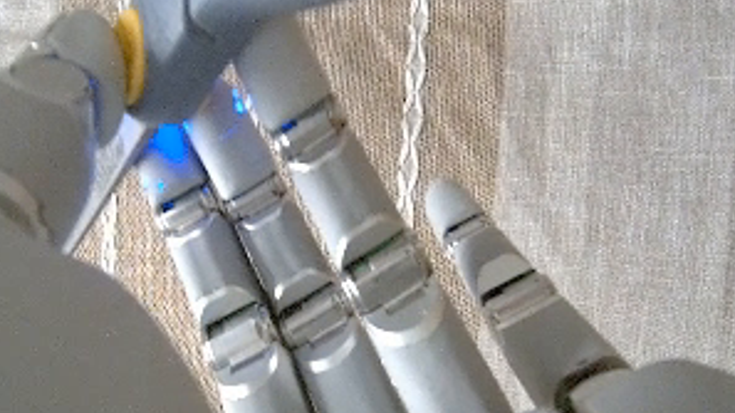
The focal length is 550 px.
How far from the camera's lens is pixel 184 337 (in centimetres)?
38.0

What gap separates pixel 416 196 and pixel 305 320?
0.251m

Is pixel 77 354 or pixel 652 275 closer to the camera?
pixel 77 354

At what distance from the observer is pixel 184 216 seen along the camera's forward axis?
0.413 feet

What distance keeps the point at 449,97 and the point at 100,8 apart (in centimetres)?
26.6

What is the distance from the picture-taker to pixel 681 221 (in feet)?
1.130

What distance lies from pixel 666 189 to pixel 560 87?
0.272ft

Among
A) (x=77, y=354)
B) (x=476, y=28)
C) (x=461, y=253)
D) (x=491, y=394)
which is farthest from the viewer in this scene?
(x=476, y=28)

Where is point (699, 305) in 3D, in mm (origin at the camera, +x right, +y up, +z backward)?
(191, -56, -338)

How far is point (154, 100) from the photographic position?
0.111m

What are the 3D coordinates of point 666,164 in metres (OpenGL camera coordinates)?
(0.172, 0.019, -0.350)

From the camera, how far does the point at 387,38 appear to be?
0.384 m

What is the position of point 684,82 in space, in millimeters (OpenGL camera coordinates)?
(180, 61, -355)

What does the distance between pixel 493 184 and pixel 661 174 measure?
0.309ft

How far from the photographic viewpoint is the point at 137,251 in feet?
1.280

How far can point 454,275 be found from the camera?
35.5 cm

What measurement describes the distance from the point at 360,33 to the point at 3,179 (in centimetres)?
33.3

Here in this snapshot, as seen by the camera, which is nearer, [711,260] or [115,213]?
[711,260]

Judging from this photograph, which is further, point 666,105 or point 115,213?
point 115,213

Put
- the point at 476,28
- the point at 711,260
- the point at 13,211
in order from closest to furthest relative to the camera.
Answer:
the point at 13,211 → the point at 711,260 → the point at 476,28

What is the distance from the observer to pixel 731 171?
345mm

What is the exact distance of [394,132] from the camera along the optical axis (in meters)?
0.372
